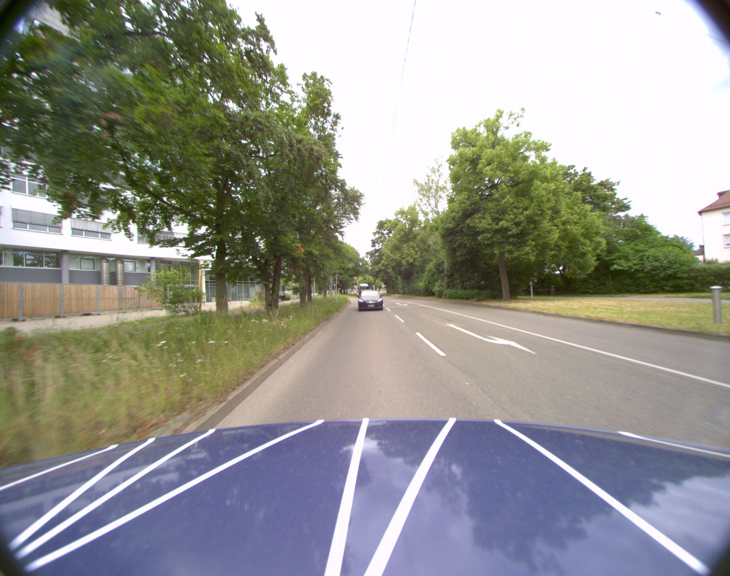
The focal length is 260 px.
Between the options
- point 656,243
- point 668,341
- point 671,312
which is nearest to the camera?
point 668,341

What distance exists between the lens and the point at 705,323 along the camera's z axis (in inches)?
334

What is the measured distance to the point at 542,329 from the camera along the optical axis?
380 inches

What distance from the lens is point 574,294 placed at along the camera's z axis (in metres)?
26.5

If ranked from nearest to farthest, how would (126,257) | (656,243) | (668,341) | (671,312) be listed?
(668,341)
(671,312)
(656,243)
(126,257)

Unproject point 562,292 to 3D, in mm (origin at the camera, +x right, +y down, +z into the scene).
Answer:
(22075, 191, 28916)

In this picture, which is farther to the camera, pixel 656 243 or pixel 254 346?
pixel 656 243

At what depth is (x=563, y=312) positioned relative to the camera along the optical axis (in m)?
12.7

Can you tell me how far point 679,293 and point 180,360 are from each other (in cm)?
3004

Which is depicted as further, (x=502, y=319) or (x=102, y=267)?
(x=102, y=267)

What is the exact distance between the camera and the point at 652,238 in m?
21.1

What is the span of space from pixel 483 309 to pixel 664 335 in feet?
34.4

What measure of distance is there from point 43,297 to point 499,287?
30.7 metres

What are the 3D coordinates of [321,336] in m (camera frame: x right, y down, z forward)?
(-1.65, 1.69, 9.48)

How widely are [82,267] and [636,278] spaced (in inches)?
2190

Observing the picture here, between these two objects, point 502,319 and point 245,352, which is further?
point 502,319

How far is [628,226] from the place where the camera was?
24.2 metres

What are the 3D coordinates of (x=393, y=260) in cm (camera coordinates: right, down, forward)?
(388, -432, 3698)

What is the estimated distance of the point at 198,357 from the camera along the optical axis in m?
4.81

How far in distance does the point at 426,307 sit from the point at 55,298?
2493 centimetres

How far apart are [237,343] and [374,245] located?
4851cm

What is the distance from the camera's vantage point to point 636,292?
21.2 m

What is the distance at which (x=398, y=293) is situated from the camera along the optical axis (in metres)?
54.0
